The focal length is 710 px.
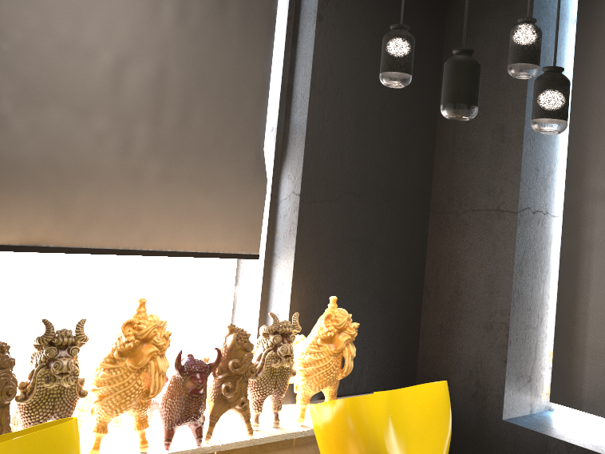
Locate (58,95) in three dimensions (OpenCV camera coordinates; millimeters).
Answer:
(-1147, -621, 3319)

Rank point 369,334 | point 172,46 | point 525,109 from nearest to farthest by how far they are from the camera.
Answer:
1. point 172,46
2. point 525,109
3. point 369,334

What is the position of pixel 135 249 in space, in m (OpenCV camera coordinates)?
(-0.85, 0.11, 3.63)

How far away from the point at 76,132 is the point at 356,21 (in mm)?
1781

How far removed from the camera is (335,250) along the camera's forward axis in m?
4.18

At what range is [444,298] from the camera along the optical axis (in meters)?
4.55

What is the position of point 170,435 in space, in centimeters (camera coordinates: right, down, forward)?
(-57, 89, 314)

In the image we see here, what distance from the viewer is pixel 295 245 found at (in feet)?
13.1

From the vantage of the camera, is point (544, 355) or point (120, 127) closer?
point (120, 127)

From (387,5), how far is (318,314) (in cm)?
194

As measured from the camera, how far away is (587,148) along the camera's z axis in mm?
4271

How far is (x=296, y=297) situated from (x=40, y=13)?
1.98m

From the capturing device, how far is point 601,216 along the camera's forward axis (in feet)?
13.7

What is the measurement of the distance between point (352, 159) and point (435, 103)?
837 mm

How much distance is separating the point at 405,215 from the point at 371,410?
1849 mm

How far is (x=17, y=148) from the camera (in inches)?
126

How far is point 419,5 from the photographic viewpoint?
4478mm

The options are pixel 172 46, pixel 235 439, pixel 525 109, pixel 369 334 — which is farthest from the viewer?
pixel 369 334

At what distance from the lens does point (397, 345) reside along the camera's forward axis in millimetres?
4571

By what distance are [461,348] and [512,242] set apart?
0.75m

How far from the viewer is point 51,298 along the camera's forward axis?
145 inches

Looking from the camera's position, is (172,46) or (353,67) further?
(353,67)

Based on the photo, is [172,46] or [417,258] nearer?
[172,46]
